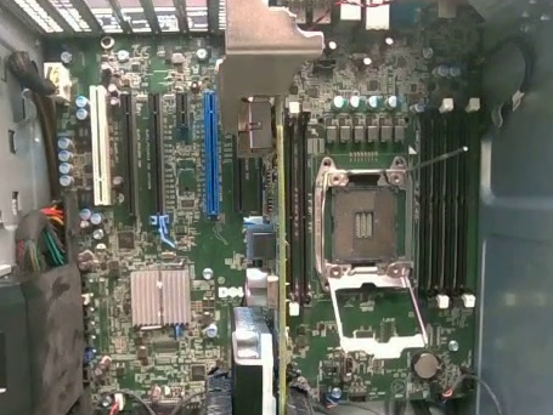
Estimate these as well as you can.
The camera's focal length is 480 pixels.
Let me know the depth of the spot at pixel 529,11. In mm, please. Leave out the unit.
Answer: 318
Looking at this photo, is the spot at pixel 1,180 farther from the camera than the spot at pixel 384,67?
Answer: nope
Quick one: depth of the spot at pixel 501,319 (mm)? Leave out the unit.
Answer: 359
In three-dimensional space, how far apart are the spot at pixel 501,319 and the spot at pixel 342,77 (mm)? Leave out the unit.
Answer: 215
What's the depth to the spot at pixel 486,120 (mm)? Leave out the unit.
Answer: 380
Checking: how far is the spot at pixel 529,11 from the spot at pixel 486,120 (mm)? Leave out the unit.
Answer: 83
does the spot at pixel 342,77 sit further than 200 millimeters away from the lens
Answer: yep
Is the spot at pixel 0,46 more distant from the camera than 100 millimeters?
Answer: yep
